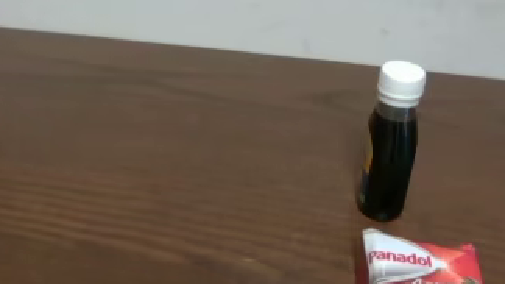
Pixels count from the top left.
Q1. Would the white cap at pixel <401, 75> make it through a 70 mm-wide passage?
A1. Yes.

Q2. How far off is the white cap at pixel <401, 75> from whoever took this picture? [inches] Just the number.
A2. 13

